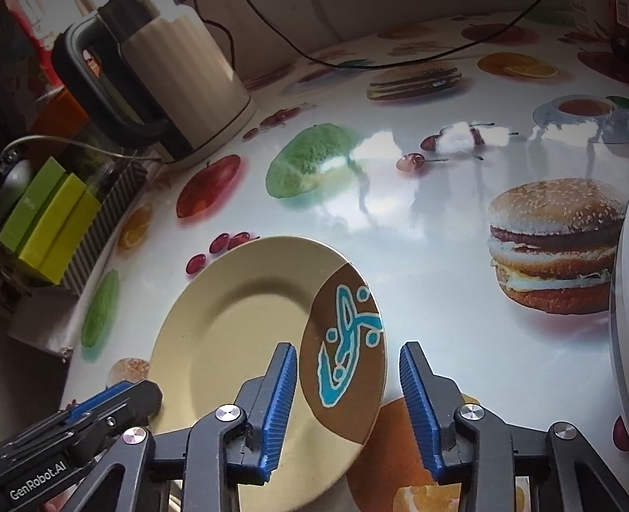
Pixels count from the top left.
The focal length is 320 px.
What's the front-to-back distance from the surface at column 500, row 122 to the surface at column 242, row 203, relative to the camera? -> 7.3 cm.
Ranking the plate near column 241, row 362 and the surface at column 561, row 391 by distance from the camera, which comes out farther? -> The plate near column 241, row 362.
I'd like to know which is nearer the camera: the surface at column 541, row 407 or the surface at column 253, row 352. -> The surface at column 541, row 407.
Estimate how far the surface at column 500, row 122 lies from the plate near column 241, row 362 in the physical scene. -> 22.8 cm.
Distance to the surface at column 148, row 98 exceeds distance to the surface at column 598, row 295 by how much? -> 18.4 cm.
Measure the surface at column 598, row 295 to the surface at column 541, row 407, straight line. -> 5.9 cm.
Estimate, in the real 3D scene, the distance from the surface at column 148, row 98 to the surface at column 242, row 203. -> 18.0 cm.
